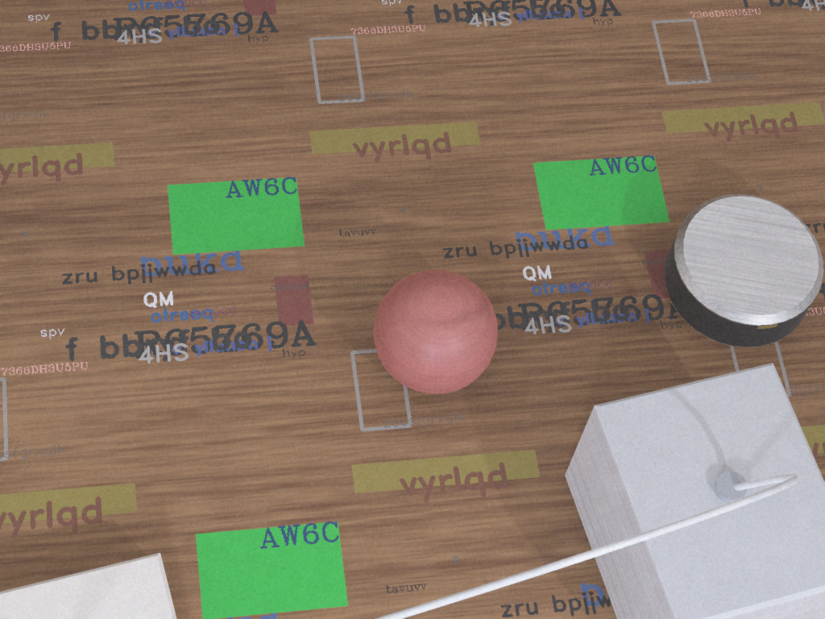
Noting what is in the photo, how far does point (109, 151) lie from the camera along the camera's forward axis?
104.2 centimetres

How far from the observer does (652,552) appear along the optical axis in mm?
857

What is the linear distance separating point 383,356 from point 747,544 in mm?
217

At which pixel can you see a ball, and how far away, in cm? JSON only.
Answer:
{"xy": [435, 331], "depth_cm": 93.4}

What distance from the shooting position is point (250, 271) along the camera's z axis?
1.013m

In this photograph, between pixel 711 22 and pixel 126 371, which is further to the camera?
pixel 711 22

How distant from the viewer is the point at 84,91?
3.478 feet

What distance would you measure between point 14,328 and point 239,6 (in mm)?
254

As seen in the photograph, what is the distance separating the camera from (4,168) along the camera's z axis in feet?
3.378

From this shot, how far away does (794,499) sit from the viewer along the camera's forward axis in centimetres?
87.6

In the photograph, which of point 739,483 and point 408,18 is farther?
point 408,18

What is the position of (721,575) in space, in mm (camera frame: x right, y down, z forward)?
(146, 126, 853)

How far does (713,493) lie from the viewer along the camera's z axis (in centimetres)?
87.4

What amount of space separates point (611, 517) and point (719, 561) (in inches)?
2.71

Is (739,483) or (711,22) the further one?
(711,22)

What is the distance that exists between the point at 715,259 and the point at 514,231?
0.117 meters

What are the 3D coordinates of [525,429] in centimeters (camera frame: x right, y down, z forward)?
(6.2, 6.6, 98.2)

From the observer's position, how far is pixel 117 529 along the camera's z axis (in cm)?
93.2
